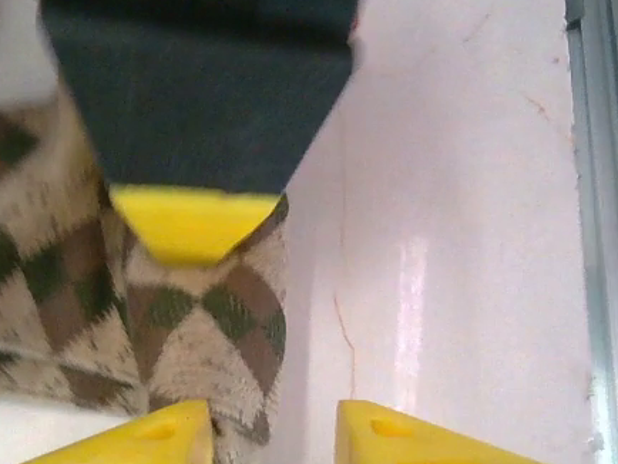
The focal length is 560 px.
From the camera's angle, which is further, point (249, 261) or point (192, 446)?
point (249, 261)

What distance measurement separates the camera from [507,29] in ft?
0.770

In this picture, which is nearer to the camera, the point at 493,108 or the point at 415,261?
the point at 415,261

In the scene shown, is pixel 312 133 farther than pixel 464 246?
No

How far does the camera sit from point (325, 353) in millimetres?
164

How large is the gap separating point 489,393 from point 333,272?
59 mm

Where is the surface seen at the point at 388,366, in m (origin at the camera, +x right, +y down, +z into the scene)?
(0.023, 0.039, 0.168)

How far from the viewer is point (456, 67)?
219 mm

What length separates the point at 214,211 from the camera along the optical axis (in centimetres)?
12.0

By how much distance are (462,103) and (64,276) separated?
0.501ft

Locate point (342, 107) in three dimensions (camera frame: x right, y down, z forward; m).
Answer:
(0.011, -0.044, 0.197)

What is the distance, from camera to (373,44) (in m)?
0.212

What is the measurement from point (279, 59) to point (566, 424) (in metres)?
0.143

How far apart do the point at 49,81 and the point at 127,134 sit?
3.42 inches

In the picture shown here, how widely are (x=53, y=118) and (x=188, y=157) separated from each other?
0.230 feet

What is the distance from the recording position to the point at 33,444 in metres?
0.134

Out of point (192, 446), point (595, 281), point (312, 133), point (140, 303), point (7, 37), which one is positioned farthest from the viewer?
point (595, 281)

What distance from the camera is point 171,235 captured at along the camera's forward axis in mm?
125

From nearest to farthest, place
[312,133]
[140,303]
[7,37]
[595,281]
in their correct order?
[312,133]
[140,303]
[7,37]
[595,281]

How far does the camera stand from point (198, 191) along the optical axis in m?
0.115

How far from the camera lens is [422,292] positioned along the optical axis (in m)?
0.180

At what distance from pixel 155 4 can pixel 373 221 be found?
0.106m

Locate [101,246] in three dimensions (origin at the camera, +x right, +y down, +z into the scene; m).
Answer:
(-0.055, 0.004, 0.145)
